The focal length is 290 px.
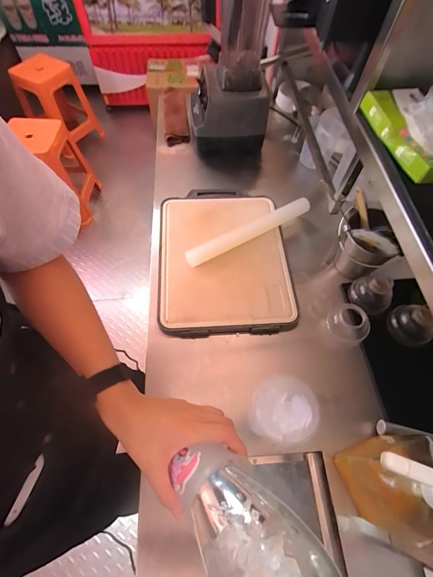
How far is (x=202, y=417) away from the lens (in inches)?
13.59

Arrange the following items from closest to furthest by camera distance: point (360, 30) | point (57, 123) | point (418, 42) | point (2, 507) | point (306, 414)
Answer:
point (2, 507), point (306, 414), point (418, 42), point (360, 30), point (57, 123)

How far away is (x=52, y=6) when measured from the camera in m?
1.929

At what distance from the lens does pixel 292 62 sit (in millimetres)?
1023

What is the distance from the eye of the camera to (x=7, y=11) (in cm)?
190.7

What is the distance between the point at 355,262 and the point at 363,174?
258mm

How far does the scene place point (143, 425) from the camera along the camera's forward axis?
12.96 inches

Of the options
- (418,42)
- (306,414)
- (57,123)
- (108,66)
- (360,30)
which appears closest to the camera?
(306,414)

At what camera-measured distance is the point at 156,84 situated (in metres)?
1.814

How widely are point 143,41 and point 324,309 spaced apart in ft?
7.420

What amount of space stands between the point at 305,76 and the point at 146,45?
1.478m

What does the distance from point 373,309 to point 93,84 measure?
2.574m

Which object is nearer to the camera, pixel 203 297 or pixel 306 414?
pixel 306 414

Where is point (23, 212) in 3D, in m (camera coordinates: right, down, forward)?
(-0.181, -0.071, 0.269)

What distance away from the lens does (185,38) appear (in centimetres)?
183.6

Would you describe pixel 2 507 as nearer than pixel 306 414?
Yes

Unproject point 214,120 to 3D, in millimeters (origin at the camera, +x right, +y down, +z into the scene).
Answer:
(-4, -476, 813)

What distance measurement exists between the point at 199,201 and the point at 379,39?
1.522ft

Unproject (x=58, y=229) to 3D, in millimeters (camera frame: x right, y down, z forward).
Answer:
(-173, -64, 314)

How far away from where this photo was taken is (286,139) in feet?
3.216

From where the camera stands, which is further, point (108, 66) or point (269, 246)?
point (108, 66)

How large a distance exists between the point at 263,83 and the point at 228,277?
21.05 inches

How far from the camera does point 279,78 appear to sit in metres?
0.996
